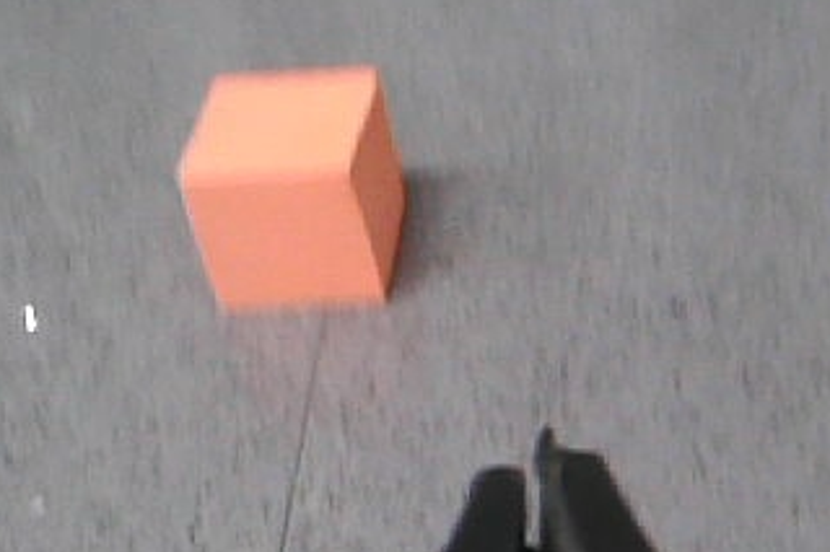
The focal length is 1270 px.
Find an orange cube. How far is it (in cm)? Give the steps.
Position in the image: (294, 185)
Opposite edges: (285, 73), (298, 303)
Apparent size = sqrt((298 - 285)^2 + (303 - 73)^2) = 230 px
Physical size: about 8.4 cm
Distance from the camera = focal length * physical size / apparent size = 1270 * 8.4 / 230 = 46.4 cm
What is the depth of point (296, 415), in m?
0.417
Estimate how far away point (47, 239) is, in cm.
50.3
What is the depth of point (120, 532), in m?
0.386
